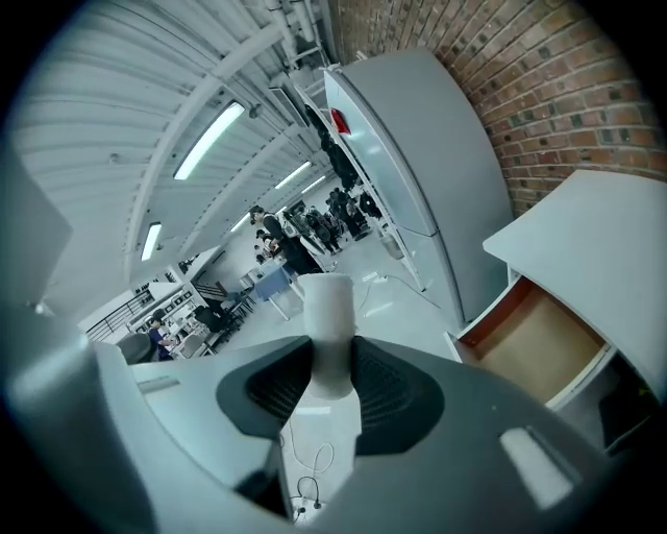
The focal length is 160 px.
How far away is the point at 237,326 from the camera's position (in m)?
3.568

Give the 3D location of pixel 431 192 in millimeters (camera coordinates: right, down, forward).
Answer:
(404, -278, 552)

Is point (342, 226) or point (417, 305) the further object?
point (342, 226)

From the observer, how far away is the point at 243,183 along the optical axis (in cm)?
293.6

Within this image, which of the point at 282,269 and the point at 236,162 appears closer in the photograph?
the point at 282,269

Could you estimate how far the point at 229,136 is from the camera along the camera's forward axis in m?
1.754

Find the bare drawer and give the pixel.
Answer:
(533, 339)

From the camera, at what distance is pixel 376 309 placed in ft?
4.778

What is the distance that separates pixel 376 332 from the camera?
47.59 inches

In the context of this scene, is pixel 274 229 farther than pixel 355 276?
No

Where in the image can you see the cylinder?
[331, 333]

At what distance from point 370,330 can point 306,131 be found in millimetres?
3889

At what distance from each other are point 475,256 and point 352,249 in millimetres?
3054

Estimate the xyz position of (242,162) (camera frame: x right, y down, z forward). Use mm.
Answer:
(-1833, -1976, 2594)

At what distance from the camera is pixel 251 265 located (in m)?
4.322

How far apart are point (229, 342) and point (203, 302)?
1.438m

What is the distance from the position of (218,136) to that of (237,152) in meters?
1.200

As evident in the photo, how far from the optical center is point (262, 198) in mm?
4347

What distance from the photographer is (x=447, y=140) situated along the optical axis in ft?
1.539
